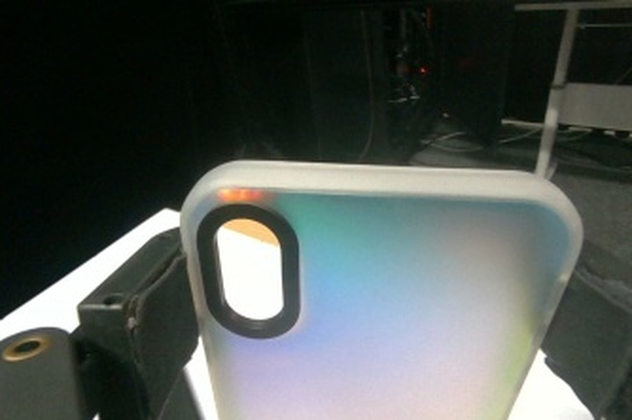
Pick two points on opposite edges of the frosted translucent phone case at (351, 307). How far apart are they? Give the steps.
Real size ≈ 7.0 cm
Edges: (195, 307), (555, 307)
Size in pixels = 555 - 195 = 360 px
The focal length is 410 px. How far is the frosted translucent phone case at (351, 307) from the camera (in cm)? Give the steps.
Distance = focal length * real size / size in pixels = 410 * 7.0 / 360 = 8.0 cm
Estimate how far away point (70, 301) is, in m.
0.492
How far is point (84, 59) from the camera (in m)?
1.093
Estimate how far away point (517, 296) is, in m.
0.077
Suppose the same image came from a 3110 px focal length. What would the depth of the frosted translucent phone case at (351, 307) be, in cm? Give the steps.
Distance = focal length * real size / size in pixels = 3110 * 7.0 / 360 = 60.5 cm
